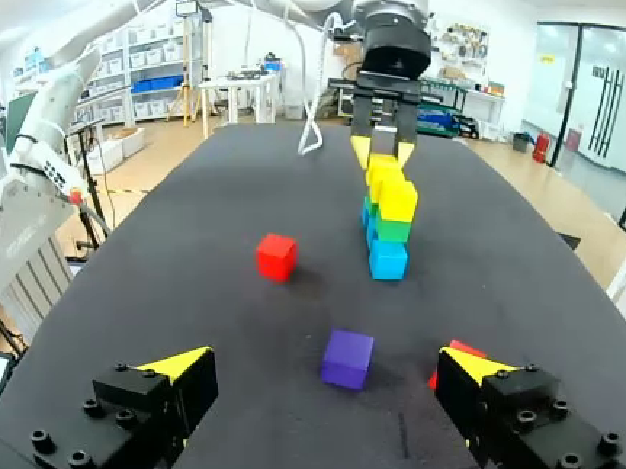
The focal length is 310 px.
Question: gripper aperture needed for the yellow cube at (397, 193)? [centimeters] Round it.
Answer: 4 centimeters

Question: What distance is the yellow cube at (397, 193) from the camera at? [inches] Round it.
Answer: 11 inches

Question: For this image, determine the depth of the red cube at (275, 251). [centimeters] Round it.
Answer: 28 centimeters

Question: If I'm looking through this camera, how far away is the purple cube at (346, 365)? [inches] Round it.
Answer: 7 inches

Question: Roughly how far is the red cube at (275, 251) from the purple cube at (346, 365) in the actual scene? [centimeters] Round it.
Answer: 13 centimeters

